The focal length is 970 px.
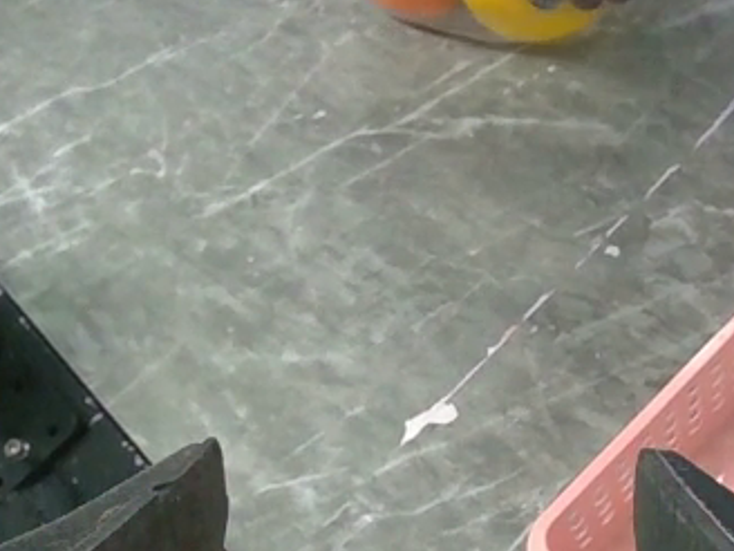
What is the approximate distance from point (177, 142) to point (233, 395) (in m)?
0.182

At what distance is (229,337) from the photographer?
1.840ft

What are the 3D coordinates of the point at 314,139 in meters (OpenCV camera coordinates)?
(-0.030, -0.081, 0.605)

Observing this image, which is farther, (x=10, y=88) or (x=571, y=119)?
(x=10, y=88)

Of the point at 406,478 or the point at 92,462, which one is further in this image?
the point at 92,462

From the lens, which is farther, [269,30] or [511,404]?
[269,30]

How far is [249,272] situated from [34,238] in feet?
0.500

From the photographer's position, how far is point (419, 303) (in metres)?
0.534

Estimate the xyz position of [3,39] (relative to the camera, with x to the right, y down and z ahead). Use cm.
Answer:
(-25.4, -16.5, 72.5)

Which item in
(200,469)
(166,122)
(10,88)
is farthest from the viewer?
(10,88)

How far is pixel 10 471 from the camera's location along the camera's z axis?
0.551 meters

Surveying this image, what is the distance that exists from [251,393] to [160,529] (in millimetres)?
423

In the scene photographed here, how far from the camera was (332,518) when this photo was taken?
49.4 centimetres

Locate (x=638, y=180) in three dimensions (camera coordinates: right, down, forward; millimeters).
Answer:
(151, -52, 530)

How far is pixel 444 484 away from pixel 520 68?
256 mm

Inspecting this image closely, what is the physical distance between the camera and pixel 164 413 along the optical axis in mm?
551

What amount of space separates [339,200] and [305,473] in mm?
164

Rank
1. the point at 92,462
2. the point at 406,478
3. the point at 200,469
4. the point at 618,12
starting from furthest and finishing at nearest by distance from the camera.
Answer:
the point at 618,12, the point at 92,462, the point at 406,478, the point at 200,469

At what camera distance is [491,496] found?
0.475 metres

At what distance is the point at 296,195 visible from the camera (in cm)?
59.0

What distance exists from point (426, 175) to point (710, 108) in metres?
0.166

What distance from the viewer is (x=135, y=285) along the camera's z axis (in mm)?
596

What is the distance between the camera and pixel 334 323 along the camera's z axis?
545mm
